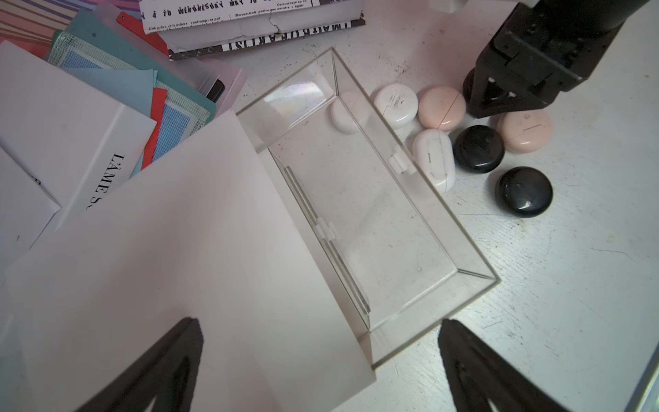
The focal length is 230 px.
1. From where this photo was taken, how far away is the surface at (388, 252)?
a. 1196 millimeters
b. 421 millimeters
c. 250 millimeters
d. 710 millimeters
c
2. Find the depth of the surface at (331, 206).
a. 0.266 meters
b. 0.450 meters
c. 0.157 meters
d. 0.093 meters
a
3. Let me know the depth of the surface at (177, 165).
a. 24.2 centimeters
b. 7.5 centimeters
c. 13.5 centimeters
c
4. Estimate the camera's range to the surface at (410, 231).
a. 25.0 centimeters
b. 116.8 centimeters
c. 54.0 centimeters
a
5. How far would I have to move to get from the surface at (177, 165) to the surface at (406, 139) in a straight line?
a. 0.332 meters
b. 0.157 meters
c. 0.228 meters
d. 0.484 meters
c
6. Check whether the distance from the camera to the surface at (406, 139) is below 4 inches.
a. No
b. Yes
a
